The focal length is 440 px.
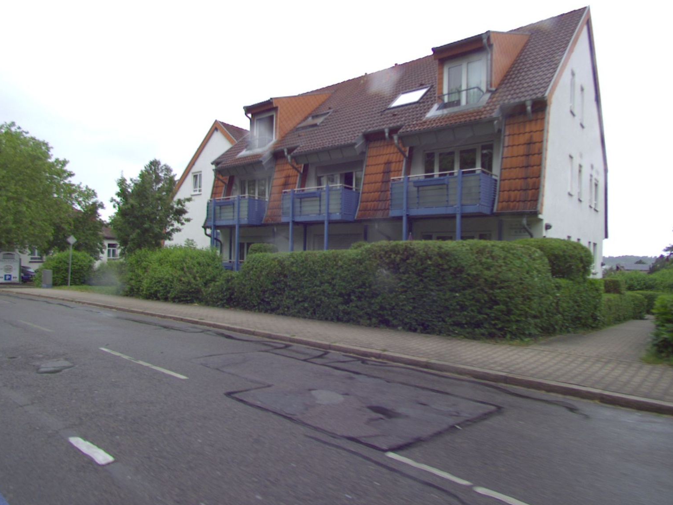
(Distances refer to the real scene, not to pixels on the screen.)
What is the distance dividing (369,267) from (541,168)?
5.83m

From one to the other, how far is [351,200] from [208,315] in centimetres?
629

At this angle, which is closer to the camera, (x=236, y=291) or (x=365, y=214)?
(x=236, y=291)

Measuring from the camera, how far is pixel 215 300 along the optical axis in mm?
14962

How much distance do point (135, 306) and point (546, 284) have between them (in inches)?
537

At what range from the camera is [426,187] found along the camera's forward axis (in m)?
13.1

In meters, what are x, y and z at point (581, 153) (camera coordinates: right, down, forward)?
(9.30, -3.66, 17.20)

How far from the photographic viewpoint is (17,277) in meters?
34.6

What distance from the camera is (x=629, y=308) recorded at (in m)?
17.9

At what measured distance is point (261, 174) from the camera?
66.5 ft

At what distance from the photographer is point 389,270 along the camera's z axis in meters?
10.3

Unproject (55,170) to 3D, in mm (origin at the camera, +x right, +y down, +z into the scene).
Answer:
(-25964, -7372, 39665)

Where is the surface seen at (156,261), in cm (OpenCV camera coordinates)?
(-777, 39, 1873)

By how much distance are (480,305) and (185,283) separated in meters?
11.0

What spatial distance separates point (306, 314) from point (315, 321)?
1.52 ft

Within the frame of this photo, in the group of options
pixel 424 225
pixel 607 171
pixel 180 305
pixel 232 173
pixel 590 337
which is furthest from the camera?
pixel 607 171

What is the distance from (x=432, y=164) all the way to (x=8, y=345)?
14.6 metres

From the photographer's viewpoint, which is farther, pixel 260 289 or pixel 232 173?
pixel 232 173

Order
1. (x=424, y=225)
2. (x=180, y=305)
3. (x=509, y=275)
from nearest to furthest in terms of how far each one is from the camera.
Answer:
(x=509, y=275), (x=424, y=225), (x=180, y=305)

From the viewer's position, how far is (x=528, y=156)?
41.7 ft

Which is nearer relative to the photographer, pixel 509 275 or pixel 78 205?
pixel 509 275

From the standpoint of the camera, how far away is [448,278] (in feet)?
31.7

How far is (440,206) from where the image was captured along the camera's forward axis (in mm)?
13065
